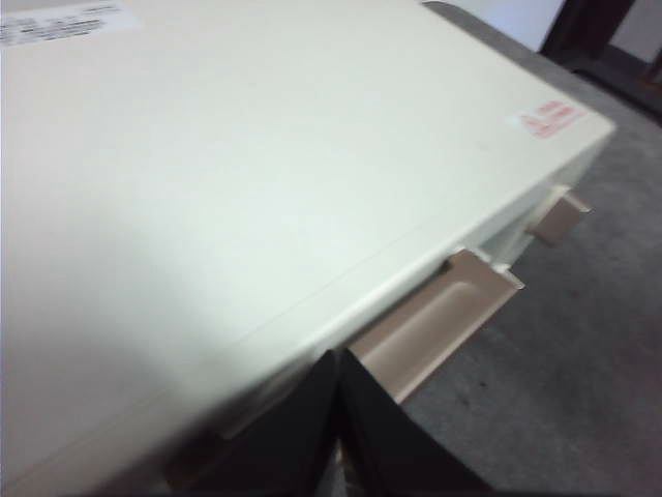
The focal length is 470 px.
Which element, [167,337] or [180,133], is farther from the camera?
[180,133]

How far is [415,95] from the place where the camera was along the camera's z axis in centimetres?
23.5

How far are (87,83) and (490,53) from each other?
0.727ft

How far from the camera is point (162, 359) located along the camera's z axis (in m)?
0.120

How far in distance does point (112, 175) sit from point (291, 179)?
0.198ft

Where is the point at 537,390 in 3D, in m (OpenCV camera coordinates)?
(0.160, 0.114, 0.380)

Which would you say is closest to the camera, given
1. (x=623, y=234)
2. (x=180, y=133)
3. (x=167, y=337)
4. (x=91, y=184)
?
(x=167, y=337)

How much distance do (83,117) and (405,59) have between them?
0.542 ft

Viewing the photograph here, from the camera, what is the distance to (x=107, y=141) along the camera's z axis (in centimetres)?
16.8

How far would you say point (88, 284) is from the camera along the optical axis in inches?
5.11

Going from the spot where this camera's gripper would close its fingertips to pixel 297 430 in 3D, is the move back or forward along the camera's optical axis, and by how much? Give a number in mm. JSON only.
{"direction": "back", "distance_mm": 42}

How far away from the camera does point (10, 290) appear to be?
0.410ft

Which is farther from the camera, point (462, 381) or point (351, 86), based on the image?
point (462, 381)

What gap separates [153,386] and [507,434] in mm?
308

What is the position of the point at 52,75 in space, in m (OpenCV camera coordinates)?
(-0.115, -0.070, 0.189)

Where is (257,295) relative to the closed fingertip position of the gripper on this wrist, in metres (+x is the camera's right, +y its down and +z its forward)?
(-0.025, -0.016, 0.015)

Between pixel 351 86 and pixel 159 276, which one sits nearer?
pixel 159 276

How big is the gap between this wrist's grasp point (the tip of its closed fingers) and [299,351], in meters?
0.014

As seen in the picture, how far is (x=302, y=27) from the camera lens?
0.259 metres

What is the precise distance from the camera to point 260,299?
137 millimetres

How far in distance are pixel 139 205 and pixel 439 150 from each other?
0.411 feet

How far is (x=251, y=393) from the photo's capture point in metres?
0.125

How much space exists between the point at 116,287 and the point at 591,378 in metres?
0.398

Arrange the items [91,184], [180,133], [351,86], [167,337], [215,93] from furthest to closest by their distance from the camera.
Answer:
[351,86] → [215,93] → [180,133] → [91,184] → [167,337]

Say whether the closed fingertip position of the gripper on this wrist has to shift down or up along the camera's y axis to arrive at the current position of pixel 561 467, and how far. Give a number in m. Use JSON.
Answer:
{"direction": "down", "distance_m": 0.129}

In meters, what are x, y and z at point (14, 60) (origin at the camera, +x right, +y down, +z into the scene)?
(-0.132, -0.077, 0.191)

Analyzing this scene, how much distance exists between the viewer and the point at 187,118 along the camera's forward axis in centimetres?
18.6
